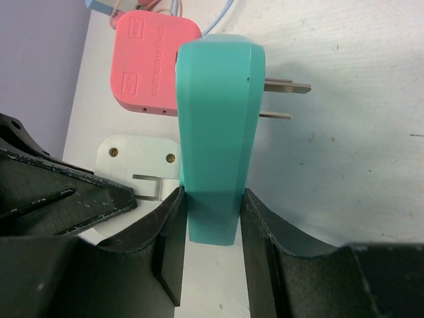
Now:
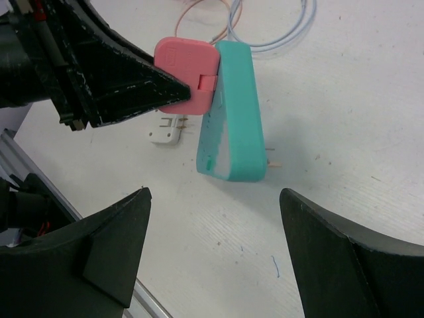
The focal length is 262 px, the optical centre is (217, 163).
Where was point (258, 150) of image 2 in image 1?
moved
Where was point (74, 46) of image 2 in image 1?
moved
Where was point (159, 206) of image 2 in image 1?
hidden
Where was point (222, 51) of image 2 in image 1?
moved
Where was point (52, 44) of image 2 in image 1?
out of view
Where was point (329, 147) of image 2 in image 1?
[323, 115]
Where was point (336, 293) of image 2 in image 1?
on the gripper
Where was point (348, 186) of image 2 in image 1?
[375, 165]
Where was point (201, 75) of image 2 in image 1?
moved
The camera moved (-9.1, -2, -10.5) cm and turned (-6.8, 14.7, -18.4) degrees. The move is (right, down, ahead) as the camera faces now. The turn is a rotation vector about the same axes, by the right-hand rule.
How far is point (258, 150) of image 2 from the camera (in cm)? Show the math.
In image 1: it moved, so can't triangulate
Depth ≈ 19.6 cm
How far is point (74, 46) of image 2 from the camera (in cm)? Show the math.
In image 1: it moved, so can't triangulate
Depth ≈ 17.5 cm
